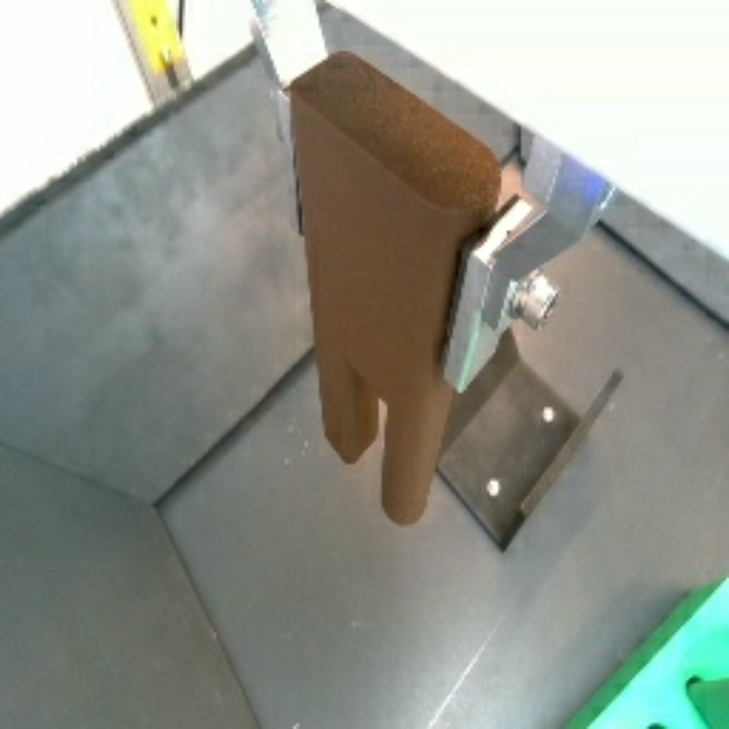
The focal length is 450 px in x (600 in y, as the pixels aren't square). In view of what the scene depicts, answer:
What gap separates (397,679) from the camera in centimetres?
33.5

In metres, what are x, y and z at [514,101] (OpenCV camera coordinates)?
(0.028, -0.035, 0.078)

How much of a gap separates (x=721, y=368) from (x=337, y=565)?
0.39 m

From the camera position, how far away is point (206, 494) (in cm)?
40.4

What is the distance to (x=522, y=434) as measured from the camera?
1.305 feet

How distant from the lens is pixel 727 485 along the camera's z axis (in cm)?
37.5

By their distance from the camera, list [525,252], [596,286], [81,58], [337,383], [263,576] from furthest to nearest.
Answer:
1. [596,286]
2. [81,58]
3. [263,576]
4. [337,383]
5. [525,252]

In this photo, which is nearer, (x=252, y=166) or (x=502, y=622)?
(x=502, y=622)

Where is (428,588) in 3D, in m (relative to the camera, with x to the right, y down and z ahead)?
(0.058, 0.134, 0.359)

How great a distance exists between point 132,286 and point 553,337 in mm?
395

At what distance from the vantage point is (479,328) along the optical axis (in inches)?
4.72

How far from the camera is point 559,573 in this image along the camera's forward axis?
35.6 cm

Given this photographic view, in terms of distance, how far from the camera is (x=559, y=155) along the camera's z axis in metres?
0.09

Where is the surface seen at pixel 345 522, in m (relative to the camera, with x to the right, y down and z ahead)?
(-0.009, 0.100, 0.385)

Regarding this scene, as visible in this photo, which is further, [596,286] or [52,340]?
[596,286]

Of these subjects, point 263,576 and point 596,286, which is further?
point 596,286

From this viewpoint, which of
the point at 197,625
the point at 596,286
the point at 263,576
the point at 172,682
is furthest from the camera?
the point at 596,286

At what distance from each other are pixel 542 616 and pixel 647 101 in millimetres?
347

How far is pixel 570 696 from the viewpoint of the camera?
12.72 inches

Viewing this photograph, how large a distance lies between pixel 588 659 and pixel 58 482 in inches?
16.61

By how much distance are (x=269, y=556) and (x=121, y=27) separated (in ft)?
1.25

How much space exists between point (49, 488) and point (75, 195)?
17.7 cm

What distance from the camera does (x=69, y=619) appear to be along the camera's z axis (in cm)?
29.3
